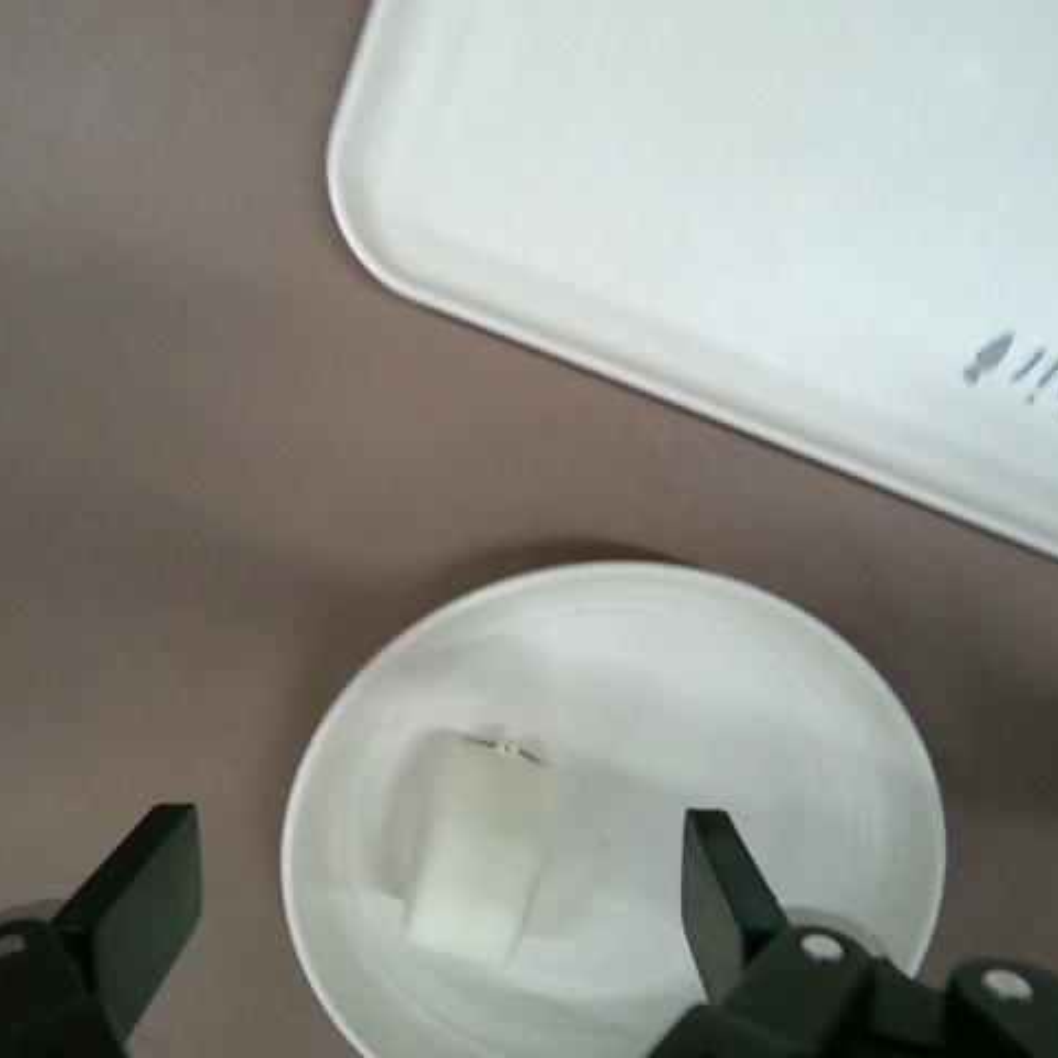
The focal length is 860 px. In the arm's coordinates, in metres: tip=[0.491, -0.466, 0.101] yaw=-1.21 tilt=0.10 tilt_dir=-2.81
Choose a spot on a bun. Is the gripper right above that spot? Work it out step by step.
Bun: pixel (481, 871)
Going straight down, the gripper lands at: (461, 680)
Gap right in the image ≈ 0.005 m
Gap up in the image ≈ -0.051 m
Image right, in the arm's axes = (cos(yaw), sin(yaw)) = (cos(-1.21), sin(-1.21)) = (0.353, -0.936)
Image up, in the arm's axes = (-sin(yaw), cos(yaw)) = (0.936, 0.353)
Move = gap right × image right + gap up × image up = 0.005 × (0.353, -0.936) + (-0.051) × (0.936, 0.353) = (-0.046, -0.023) m
New position = tip + move = (0.491, -0.466) + (-0.046, -0.023) = (0.445, -0.489) m
Distance to move = √((-0.046)² + (-0.023)²) = 0.051 m
Lined up (within 0.02 m)? 0.051 ≥ 0.02, so no
